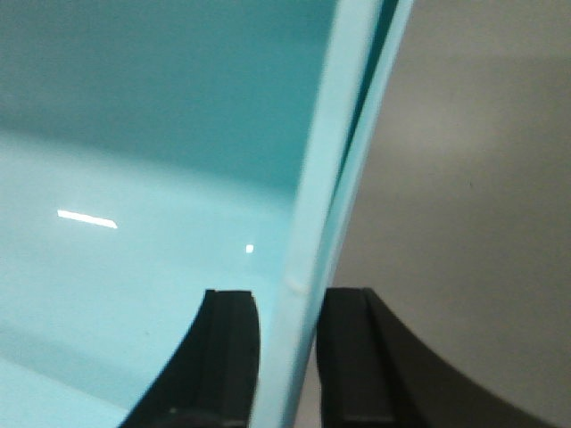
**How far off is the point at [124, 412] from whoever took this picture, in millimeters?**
206 mm

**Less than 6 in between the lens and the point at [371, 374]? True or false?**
True

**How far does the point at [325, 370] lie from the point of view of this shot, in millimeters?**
93 mm

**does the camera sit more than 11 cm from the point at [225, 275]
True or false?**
True

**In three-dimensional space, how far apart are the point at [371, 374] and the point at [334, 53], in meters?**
0.073 m

